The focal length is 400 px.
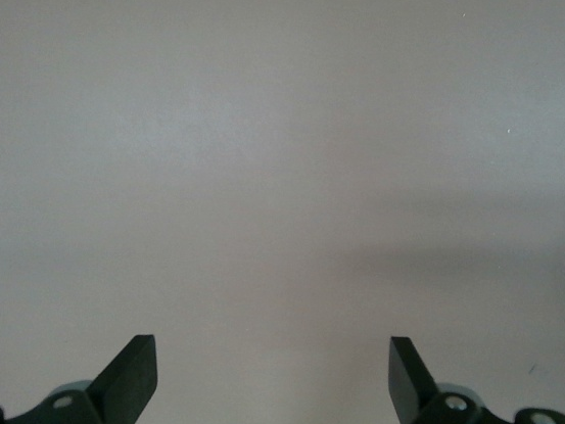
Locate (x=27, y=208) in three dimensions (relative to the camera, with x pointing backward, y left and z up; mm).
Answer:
(-648, 410, 5)

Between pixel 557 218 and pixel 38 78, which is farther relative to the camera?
pixel 38 78

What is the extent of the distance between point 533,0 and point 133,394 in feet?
2.238

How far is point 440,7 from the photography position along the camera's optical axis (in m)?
0.556

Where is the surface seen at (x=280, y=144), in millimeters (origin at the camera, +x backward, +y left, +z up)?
(-599, 2, 102)

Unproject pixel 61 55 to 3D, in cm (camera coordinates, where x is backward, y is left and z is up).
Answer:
(-61.1, 33.6, 23.8)

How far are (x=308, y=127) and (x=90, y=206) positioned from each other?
0.366 m

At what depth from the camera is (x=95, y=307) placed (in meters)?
0.660

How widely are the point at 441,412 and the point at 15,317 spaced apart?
30.06 inches

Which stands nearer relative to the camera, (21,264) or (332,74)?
(332,74)

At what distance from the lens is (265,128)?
0.598 meters

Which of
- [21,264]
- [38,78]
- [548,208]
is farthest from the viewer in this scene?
[21,264]

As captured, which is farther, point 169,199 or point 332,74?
point 169,199

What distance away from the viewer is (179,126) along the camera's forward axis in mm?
609

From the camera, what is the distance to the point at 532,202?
58.0 cm

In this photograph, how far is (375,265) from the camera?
612mm

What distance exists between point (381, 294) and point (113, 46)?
0.559 meters

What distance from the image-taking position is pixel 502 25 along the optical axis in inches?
21.72

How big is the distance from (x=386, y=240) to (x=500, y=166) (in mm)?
202

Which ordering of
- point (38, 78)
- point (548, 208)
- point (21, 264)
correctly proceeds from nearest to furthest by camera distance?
point (548, 208) → point (38, 78) → point (21, 264)

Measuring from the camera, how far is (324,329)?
633mm

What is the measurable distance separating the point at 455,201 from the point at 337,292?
0.748 ft

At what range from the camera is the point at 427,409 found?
0.355ft
